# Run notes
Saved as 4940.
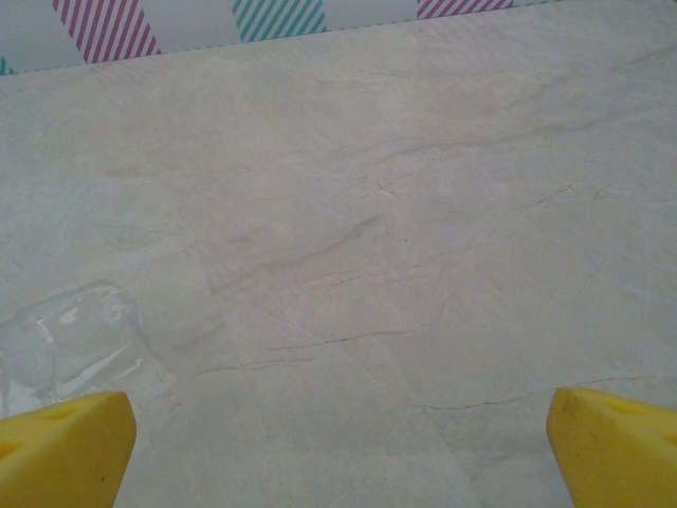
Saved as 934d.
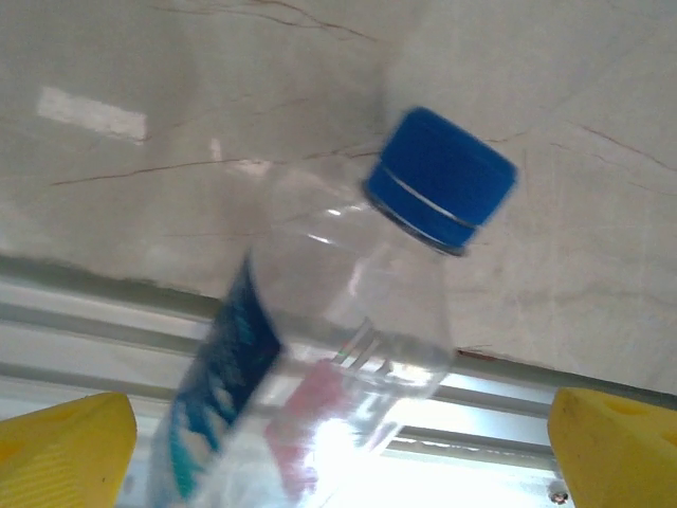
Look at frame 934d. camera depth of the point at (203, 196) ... 5 inches
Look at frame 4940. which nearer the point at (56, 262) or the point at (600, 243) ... The point at (600, 243)
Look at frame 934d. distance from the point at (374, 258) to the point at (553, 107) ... 3 inches
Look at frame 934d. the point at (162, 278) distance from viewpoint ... 5 inches
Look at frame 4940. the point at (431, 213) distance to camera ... 9 inches
